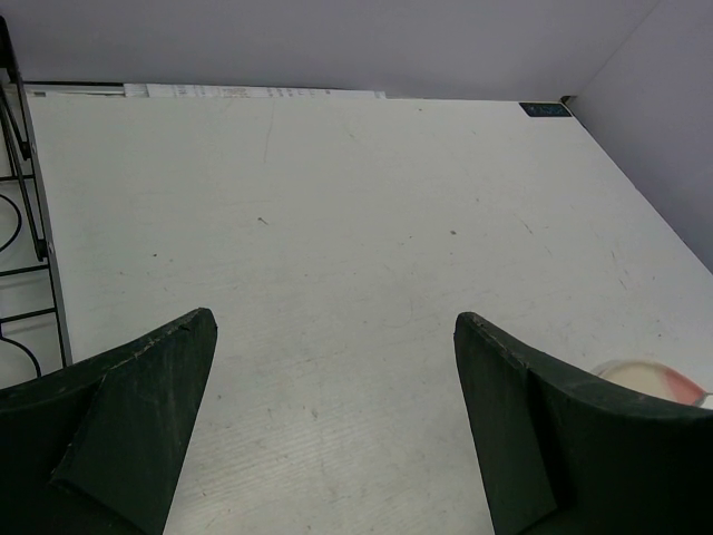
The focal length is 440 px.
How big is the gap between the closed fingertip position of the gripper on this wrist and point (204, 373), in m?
0.045

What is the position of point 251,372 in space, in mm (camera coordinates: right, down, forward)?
(-72, 75, 323)

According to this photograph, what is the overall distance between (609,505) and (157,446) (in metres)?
0.097

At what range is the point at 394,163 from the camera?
507mm

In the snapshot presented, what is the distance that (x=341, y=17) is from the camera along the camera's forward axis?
490mm

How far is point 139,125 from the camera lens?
414 mm

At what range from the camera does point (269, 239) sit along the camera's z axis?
0.392m

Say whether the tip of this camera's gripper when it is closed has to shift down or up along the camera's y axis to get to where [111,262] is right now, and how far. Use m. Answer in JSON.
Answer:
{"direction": "up", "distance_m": 0.024}

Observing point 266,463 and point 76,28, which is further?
point 76,28

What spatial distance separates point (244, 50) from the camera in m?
0.482

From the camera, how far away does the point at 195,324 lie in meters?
0.133

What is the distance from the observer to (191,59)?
46.8cm

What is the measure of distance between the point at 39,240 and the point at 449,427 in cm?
34.0

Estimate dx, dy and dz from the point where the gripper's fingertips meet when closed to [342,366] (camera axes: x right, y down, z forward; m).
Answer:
(0.001, 0.059, 0.200)

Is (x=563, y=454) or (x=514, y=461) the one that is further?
(x=514, y=461)

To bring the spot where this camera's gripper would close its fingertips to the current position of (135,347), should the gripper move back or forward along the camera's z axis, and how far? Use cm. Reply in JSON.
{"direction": "back", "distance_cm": 4.3}

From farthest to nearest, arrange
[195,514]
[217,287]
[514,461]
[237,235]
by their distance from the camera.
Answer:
[237,235]
[217,287]
[195,514]
[514,461]

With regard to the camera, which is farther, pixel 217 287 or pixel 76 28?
pixel 76 28

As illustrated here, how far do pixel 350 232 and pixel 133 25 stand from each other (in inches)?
11.40

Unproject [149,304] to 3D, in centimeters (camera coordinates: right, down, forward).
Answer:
(-14.8, 2.5, 32.5)

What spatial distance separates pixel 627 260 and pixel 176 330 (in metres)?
0.593

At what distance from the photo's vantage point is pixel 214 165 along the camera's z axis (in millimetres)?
418

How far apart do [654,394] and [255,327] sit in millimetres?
405

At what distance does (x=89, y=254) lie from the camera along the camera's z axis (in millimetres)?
331

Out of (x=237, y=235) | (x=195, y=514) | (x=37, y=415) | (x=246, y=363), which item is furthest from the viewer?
(x=237, y=235)

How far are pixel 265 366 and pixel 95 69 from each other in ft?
1.168

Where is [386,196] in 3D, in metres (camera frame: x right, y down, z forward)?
(0.041, -0.080, 0.471)
